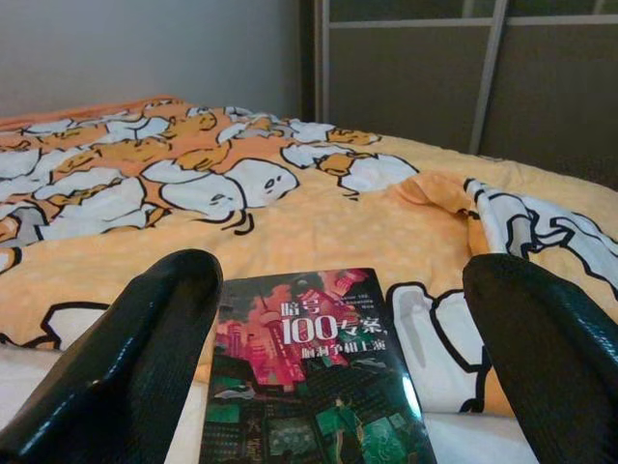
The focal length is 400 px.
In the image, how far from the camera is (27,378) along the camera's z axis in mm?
293

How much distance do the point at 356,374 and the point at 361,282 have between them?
91 mm

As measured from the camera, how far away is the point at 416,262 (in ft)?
1.27

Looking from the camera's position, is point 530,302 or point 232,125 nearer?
point 530,302

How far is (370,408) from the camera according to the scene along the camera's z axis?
251mm

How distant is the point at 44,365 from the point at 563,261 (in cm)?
43.6

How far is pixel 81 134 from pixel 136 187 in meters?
0.37

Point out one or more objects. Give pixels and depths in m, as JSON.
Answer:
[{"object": "book", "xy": [319, 378], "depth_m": 0.269}]

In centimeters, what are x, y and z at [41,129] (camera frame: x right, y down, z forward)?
(-62.0, -23.4, 88.0)

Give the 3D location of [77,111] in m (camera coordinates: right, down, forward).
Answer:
(-0.605, -0.308, 0.992)

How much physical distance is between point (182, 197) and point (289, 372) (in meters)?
0.36

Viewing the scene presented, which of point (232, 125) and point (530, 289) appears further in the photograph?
point (232, 125)

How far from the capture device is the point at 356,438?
0.772 ft

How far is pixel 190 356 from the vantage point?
8.3cm

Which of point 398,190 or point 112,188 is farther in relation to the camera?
point 112,188

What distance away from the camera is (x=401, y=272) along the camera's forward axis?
37.3 cm

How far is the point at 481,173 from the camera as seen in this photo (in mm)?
614

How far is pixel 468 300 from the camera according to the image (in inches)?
4.08
